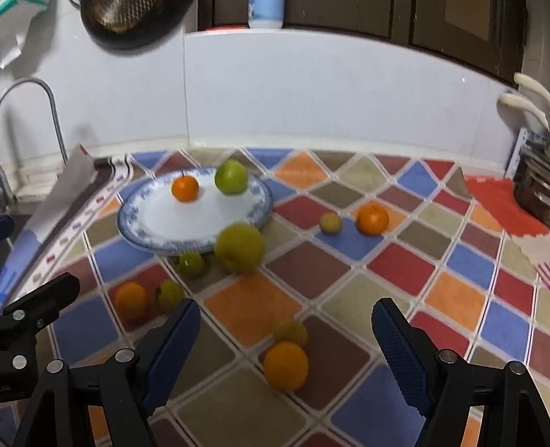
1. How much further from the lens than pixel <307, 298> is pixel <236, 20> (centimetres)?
About 13.7 cm.
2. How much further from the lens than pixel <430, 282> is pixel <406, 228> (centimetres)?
About 8.3 cm.
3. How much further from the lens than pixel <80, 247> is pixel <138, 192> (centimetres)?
About 8.7 cm.
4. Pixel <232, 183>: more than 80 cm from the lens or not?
Nope.
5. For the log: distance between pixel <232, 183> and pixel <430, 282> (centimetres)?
28.7 cm
